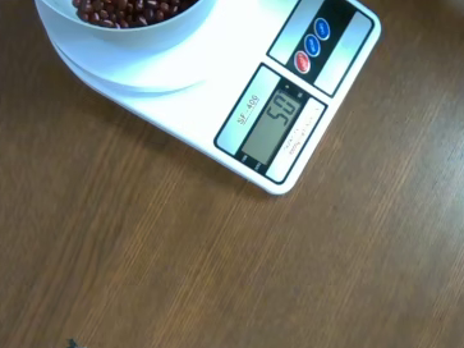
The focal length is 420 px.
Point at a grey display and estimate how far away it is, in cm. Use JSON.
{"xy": [280, 111], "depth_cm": 28.9}
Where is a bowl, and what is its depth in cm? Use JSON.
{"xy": [166, 32], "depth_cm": 23.3}
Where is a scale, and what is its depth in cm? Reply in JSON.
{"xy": [243, 88], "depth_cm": 28.4}
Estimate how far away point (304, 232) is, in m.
0.30
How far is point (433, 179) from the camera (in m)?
0.31
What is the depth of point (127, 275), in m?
0.29
